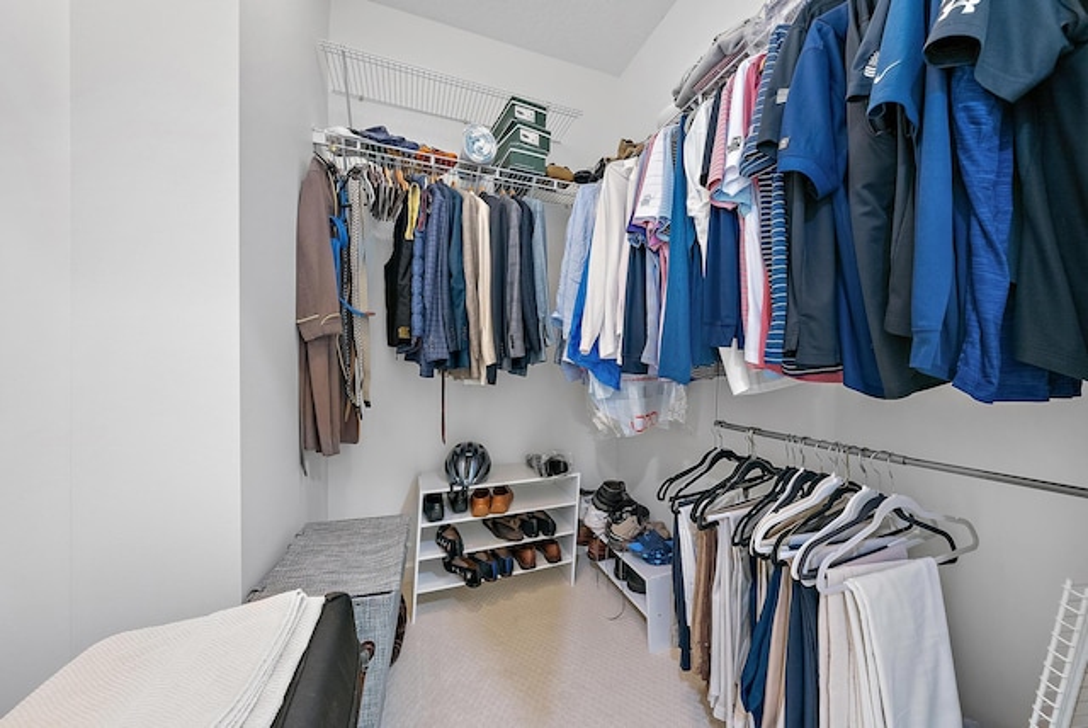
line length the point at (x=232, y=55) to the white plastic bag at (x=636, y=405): 1509mm
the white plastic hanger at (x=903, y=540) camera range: 1065mm
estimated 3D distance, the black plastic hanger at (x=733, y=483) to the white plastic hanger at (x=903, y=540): 411mm
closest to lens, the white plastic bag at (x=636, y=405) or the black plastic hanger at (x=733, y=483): The black plastic hanger
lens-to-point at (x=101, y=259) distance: 970mm
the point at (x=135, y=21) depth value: 978mm
